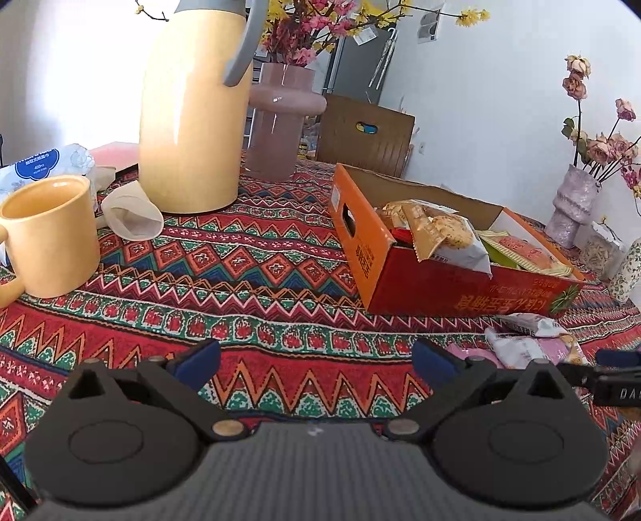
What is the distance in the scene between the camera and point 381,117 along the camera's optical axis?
1132 mm

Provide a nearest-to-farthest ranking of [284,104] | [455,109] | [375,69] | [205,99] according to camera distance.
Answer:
[205,99]
[284,104]
[455,109]
[375,69]

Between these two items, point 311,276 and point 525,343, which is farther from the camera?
point 311,276

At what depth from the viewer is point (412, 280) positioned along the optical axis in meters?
0.233

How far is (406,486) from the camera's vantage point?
41mm

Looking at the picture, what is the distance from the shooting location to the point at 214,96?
0.875ft

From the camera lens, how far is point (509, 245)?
384 mm

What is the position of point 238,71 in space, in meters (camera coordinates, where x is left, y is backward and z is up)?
(0.081, -0.251, 0.199)

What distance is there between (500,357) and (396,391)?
0.341ft

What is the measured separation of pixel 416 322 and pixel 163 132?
32.7cm

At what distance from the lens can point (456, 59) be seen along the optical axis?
1411 mm

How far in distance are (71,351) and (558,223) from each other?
105.2 centimetres

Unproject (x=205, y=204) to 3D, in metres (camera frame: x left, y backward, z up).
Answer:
(0.134, -0.336, 0.075)

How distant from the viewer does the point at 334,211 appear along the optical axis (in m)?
0.384

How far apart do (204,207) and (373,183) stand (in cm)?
23.7

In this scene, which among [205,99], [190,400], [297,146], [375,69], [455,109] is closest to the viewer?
[190,400]

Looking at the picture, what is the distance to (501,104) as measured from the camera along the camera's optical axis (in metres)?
1.088

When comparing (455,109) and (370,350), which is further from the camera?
(455,109)

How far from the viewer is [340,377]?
0.636ft

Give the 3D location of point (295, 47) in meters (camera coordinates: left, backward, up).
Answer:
(0.032, -0.359, 0.329)

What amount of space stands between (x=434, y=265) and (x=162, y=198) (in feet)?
0.986

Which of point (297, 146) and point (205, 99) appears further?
point (297, 146)

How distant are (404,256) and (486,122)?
1462 mm
